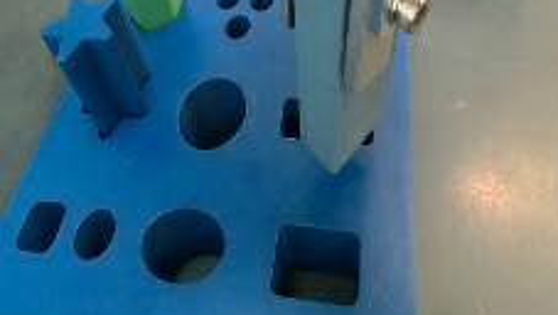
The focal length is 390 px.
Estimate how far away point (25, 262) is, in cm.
20.4
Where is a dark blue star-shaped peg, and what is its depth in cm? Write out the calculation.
Location: (97, 47)
Endpoints: (69, 78), (137, 39)
Size in pixels = √((137 − 69)² + (78 − 39)²) = 78 px
Real size ≈ 4.5 cm
Distance from the camera = focal length × real size / size in pixels = 390 × 4.5 / 78 = 22.5 cm
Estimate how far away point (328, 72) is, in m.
0.16
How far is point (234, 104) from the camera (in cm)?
26.9
